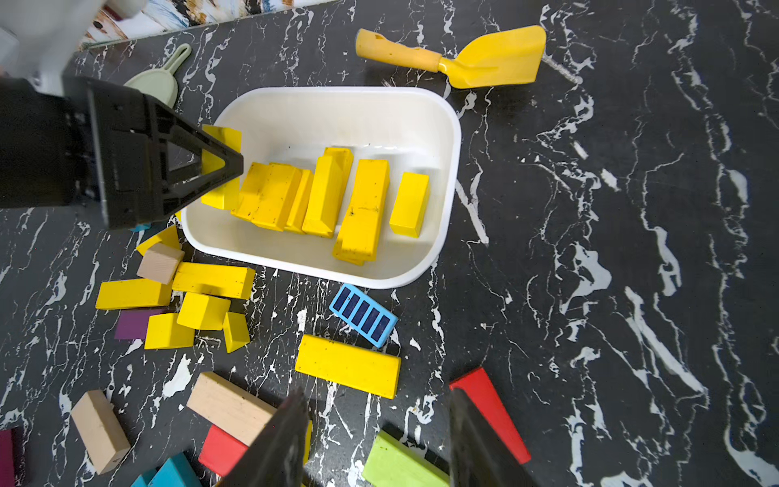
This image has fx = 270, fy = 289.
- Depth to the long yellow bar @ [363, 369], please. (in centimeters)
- 23 cm
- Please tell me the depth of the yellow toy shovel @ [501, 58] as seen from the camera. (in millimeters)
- 283 mm
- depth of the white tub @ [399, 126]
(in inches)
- 11 in
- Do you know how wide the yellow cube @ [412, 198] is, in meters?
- 0.03 m
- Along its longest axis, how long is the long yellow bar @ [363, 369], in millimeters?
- 91 mm
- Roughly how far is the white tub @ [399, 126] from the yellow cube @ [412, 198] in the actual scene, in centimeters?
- 7 cm
